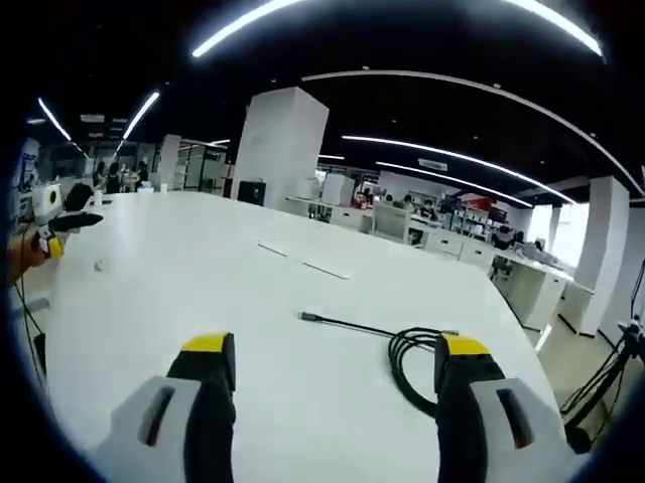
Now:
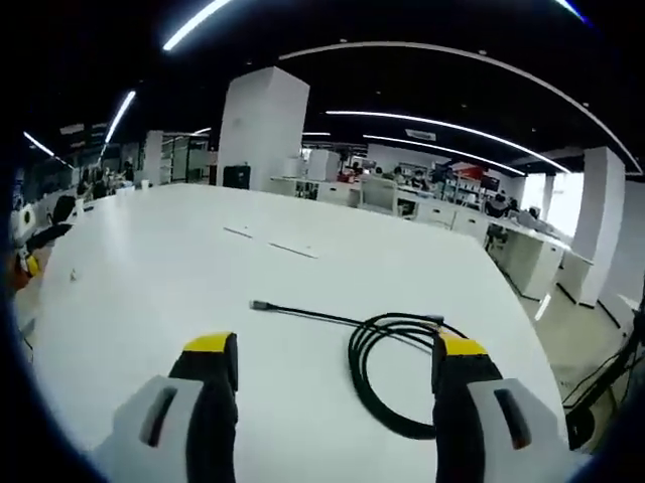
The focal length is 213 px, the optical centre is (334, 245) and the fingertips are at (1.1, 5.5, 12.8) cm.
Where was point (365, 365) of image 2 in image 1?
[401, 368]
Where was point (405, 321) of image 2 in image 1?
[429, 335]
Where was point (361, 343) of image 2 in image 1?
[396, 350]
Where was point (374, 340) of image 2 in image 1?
[405, 348]
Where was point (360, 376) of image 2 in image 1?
[400, 376]
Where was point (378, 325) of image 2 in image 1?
[407, 337]
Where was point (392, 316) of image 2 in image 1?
[418, 330]
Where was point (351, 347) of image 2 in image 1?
[390, 353]
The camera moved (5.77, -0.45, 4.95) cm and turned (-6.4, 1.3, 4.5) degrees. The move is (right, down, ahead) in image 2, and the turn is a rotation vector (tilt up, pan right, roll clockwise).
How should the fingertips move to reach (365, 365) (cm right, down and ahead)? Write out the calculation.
In image 1: (401, 368)
Lens distortion: too large to triangulate
Depth by eye ≈ 18.6 cm
Right of the camera ≈ 3.1 cm
Down from the camera ≈ 12.0 cm
From the fingertips = (right, down, depth) - fingertips = (3.1, 12.0, 18.6) - (1.1, 5.5, 12.8) = (2.0, 6.5, 5.8) cm
Would closing now pinch that exact spot? no
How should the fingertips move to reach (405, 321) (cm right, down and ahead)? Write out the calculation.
In image 1: (429, 335)
Lens distortion: too large to triangulate
Depth by eye ≈ 25.5 cm
Right of the camera ≈ 9.4 cm
Down from the camera ≈ 9.9 cm
From the fingertips = (right, down, depth) - fingertips = (9.4, 9.9, 25.5) - (1.1, 5.5, 12.8) = (8.3, 4.4, 12.7) cm
Would closing now pinch that exact spot? no
